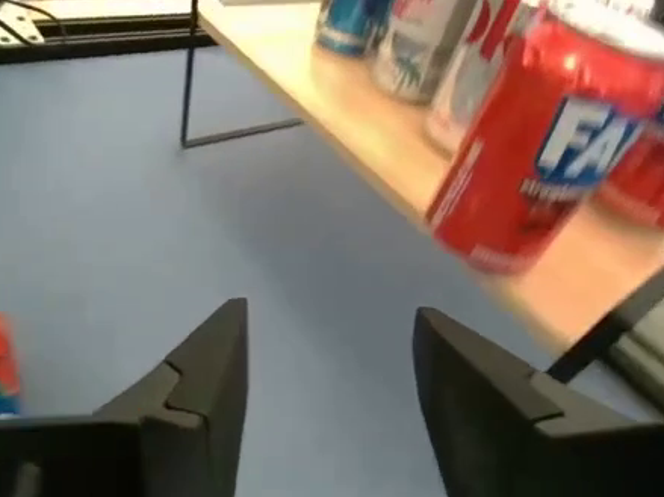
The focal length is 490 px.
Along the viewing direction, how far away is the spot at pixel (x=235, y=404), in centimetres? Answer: 8.4 centimetres.
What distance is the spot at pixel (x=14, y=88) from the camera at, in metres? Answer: 0.521 metres.
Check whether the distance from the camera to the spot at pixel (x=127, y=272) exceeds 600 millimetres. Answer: No.
